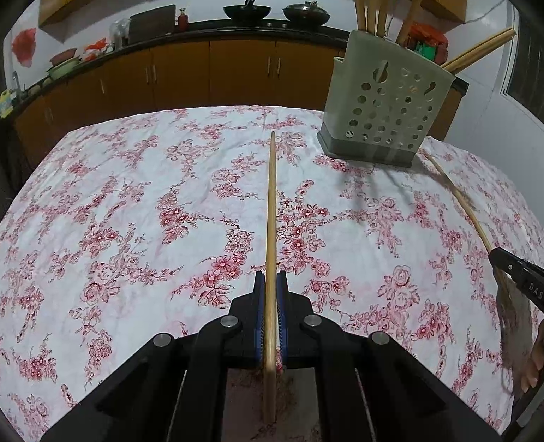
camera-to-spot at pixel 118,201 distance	163 millimeters
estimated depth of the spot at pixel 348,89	170 millimeters
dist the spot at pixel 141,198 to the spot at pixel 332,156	201 millimeters
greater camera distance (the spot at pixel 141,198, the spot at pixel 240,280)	the spot at pixel 141,198
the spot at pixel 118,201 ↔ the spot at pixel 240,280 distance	137 millimeters
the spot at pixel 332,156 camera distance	231 millimeters
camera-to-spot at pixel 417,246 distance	159 millimeters
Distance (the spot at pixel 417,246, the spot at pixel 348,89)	156 millimeters
